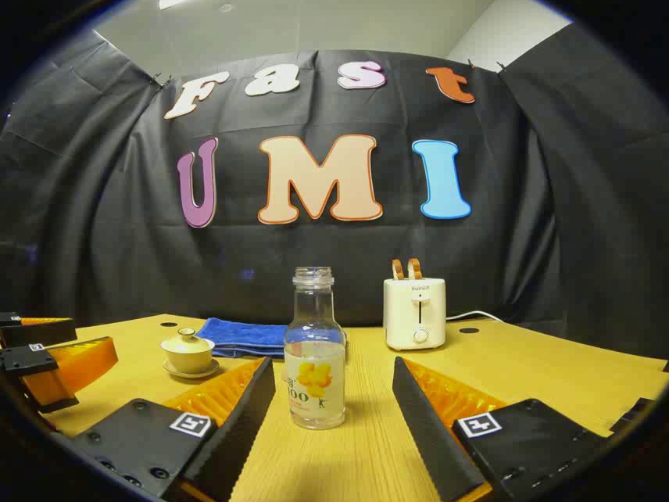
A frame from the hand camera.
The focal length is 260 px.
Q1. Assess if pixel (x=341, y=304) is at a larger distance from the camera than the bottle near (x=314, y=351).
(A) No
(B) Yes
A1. (B) Yes

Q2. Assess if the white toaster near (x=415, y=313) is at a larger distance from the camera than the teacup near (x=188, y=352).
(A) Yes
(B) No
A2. (A) Yes

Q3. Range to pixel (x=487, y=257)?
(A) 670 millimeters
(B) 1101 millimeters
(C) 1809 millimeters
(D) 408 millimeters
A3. (A) 670 millimeters

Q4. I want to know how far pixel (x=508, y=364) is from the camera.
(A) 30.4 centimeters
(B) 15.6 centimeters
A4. (A) 30.4 centimeters

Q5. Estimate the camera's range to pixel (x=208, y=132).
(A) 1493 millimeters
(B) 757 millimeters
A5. (B) 757 millimeters

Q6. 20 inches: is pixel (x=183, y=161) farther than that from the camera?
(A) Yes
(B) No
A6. (A) Yes

